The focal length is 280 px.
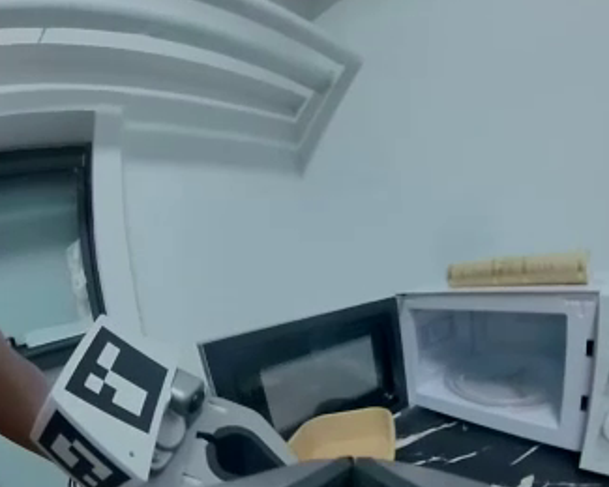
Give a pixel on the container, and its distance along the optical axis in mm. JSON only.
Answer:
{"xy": [343, 433], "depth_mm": 299}

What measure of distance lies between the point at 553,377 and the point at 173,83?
170.7cm

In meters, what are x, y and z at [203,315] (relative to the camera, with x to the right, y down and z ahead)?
(-0.439, 0.292, 1.175)

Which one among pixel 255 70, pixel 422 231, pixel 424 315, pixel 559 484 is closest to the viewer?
pixel 559 484

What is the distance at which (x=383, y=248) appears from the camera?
1181 mm

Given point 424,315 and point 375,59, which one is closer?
point 424,315

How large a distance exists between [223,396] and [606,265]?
1.01 meters

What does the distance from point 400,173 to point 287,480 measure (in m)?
1.18

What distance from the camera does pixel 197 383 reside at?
0.18 meters

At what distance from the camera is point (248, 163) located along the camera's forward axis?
144.7 cm

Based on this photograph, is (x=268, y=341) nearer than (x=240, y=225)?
Yes

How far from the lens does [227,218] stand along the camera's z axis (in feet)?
4.36

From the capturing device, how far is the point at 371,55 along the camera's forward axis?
1239 millimetres

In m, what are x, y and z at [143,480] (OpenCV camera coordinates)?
(-0.087, 0.109, 0.103)

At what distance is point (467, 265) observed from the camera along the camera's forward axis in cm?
40.9

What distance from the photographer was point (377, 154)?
1.21m

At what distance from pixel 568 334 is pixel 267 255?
4.181 feet

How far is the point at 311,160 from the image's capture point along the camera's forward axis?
1.56 m
